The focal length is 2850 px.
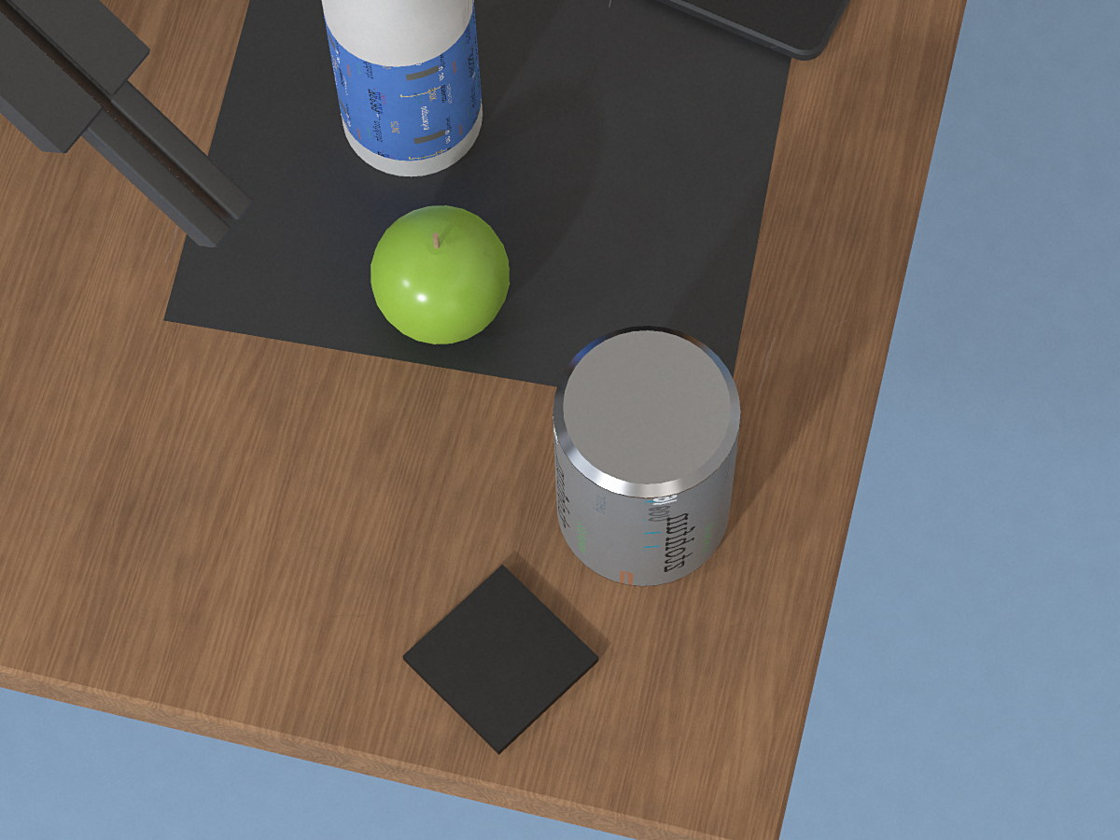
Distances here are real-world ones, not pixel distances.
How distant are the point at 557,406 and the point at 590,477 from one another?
0.032 metres

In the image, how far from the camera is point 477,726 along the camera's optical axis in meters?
1.180

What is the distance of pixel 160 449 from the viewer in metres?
1.236

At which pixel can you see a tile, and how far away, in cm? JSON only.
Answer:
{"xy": [500, 659], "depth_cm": 119.1}

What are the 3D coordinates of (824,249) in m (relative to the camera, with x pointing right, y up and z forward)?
(0.118, 0.076, 1.270)

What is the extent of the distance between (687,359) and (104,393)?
0.908ft

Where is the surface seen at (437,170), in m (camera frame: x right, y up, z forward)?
(-0.055, 0.113, 1.286)

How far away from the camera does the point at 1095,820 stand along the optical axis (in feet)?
5.852

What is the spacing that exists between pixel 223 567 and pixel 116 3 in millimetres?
286

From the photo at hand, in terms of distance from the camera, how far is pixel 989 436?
6.191 feet

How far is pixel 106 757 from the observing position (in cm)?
180.9

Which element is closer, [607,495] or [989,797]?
[607,495]

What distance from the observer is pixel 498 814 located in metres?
1.790

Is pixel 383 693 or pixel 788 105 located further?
pixel 788 105

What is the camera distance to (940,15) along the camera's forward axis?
1316mm

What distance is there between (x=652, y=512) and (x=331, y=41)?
0.833 feet

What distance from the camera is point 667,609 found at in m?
1.204

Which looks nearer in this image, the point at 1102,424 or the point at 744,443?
the point at 744,443
